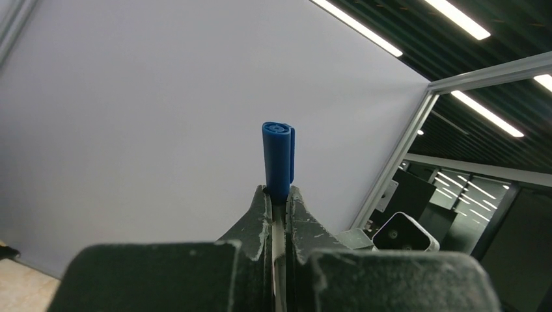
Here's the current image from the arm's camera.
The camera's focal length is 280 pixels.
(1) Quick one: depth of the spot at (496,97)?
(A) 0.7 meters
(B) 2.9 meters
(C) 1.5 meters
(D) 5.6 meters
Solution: B
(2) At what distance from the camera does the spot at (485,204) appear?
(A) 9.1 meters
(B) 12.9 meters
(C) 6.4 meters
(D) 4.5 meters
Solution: D
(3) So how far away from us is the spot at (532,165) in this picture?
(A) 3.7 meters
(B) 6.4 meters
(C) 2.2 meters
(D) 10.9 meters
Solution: A
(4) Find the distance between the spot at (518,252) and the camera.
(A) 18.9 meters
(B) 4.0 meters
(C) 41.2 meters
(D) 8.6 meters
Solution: B
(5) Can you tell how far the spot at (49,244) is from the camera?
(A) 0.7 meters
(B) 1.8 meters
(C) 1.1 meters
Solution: A
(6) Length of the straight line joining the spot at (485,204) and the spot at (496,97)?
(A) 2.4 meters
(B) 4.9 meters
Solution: A
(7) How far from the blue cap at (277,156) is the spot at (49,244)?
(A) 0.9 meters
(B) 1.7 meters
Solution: A
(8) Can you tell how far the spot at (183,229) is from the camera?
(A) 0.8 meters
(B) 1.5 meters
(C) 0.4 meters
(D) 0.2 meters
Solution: A
